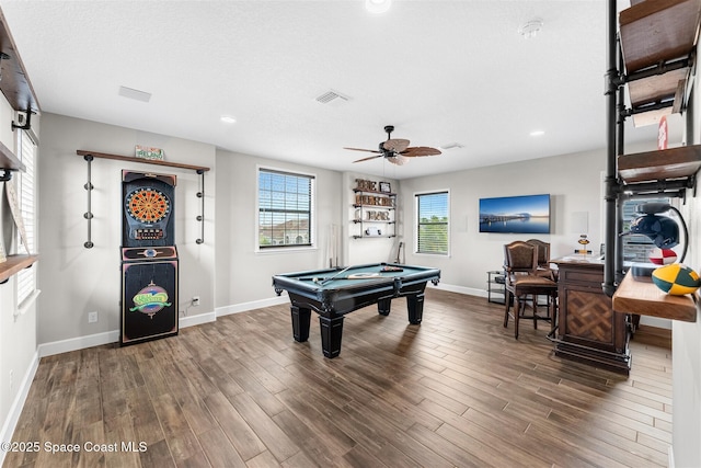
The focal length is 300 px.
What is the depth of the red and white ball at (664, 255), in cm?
119.1
